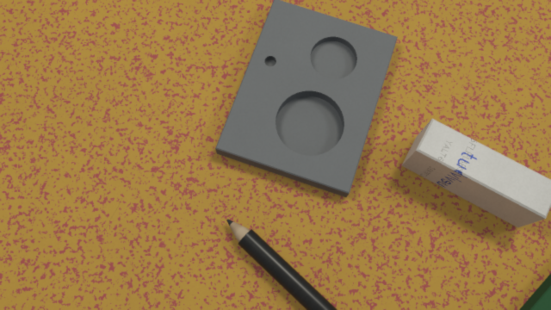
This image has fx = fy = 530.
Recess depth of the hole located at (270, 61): 0.004 m
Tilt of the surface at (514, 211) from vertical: 0°
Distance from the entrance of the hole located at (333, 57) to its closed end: 0.005 m
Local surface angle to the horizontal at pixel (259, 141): 0°
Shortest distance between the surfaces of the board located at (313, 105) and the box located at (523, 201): 0.020 m
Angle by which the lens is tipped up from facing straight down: 16°
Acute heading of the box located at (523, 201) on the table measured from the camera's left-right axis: 29°
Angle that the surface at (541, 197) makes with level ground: 0°
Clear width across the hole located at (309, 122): 0.032 m
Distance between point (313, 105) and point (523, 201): 0.103 m
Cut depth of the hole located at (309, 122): 0.007 m
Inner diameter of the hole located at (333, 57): 0.023 m
